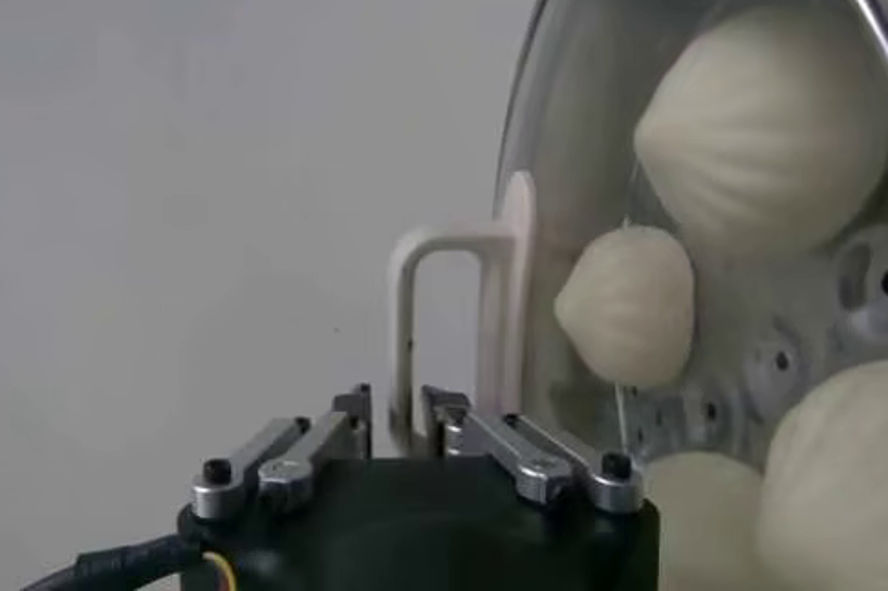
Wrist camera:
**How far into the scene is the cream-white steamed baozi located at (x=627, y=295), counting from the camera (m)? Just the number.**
0.262

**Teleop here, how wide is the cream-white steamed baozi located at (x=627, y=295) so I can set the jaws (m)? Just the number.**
0.058

